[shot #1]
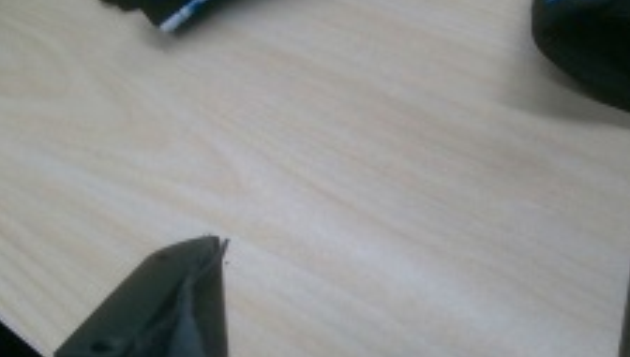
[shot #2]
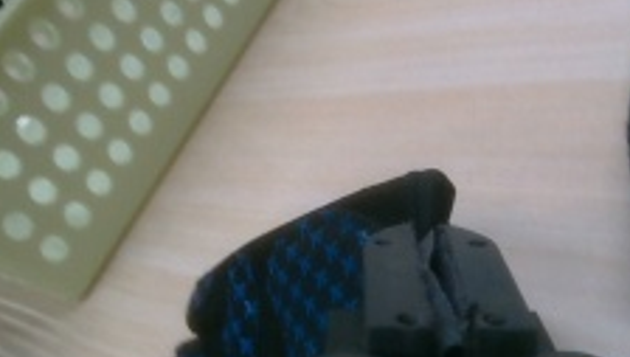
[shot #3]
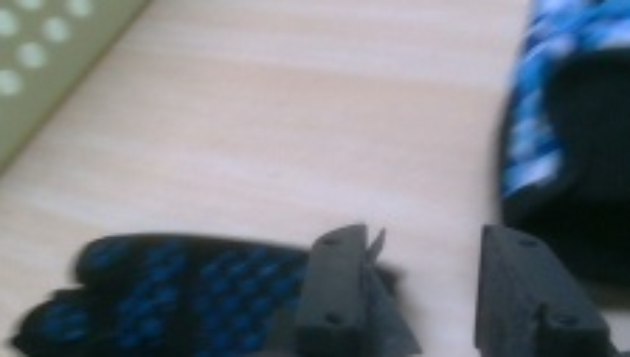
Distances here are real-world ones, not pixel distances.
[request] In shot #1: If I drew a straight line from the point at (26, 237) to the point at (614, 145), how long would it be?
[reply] 160 mm.
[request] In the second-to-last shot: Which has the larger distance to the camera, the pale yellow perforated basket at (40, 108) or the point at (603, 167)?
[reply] The pale yellow perforated basket at (40, 108).
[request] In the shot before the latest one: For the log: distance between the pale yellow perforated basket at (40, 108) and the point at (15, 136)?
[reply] 13 mm.
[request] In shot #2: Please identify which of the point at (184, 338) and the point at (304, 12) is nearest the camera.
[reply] The point at (184, 338).
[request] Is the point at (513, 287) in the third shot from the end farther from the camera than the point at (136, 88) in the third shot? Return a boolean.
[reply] False
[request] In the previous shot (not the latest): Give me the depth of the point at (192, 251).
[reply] 222 mm.
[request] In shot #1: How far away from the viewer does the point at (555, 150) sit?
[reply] 155 mm.
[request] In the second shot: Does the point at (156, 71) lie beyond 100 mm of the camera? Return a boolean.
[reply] True
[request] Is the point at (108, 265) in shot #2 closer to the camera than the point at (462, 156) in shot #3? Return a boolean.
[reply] False
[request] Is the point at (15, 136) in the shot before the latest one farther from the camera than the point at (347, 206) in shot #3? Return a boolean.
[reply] True
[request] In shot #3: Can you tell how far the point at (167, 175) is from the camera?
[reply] 215 mm.
